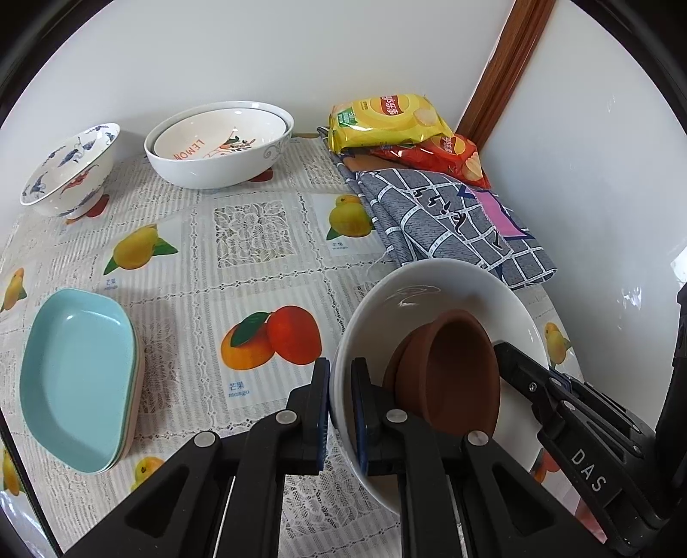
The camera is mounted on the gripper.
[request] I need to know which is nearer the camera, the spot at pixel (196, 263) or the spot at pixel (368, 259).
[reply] the spot at pixel (196, 263)
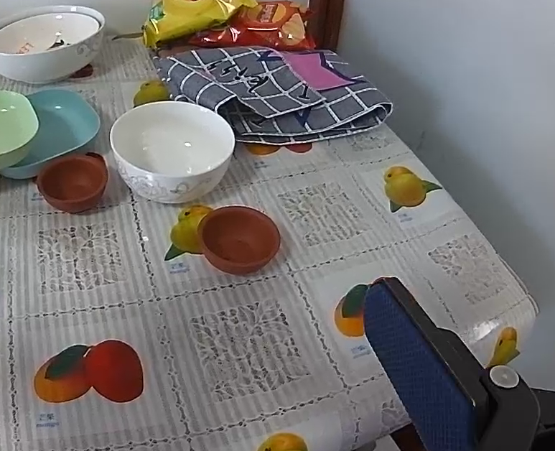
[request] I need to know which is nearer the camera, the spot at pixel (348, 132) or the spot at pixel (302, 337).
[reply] the spot at pixel (302, 337)
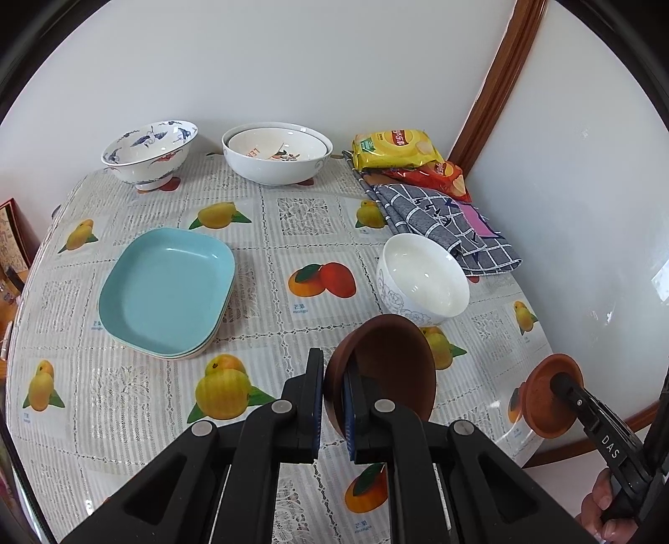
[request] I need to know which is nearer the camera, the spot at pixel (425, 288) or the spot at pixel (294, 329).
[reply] the spot at pixel (294, 329)
